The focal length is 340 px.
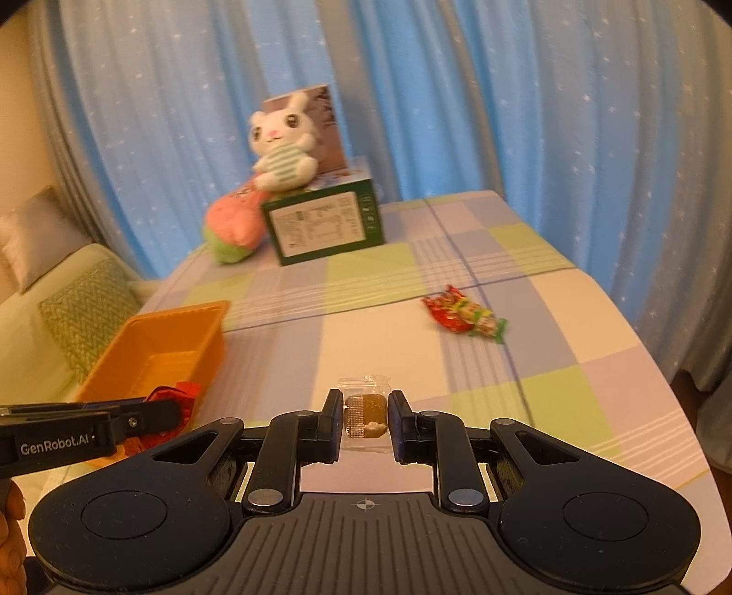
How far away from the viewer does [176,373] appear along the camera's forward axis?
0.444 m

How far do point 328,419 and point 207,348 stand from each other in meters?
0.330

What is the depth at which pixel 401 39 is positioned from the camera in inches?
24.77

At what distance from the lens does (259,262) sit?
672 mm

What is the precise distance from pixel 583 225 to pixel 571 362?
0.631 metres

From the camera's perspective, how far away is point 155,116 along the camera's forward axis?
2.847 ft

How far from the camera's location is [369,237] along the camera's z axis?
607 millimetres

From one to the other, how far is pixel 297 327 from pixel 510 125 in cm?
69.3

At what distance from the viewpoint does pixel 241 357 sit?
17.60 inches

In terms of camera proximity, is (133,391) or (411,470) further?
(133,391)

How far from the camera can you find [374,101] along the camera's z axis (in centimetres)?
68.0

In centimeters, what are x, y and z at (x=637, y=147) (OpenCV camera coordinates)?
(70.4, -43.8, 59.5)

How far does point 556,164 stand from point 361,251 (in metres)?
0.572

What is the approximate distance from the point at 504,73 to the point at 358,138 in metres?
0.397

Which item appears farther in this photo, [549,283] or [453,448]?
[549,283]

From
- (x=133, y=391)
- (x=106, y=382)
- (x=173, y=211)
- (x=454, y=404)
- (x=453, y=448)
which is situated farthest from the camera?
(x=173, y=211)

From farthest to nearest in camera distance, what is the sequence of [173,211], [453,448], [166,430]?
[173,211], [166,430], [453,448]

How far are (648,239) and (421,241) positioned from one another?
760 millimetres

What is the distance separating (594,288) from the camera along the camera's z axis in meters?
0.400

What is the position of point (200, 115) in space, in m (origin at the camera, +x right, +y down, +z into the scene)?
(-0.492, -0.599, 0.807)

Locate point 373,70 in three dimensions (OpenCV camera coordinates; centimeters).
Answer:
(1.7, -57.1, 64.8)

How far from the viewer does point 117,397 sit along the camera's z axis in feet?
1.316

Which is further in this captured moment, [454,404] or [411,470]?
[454,404]
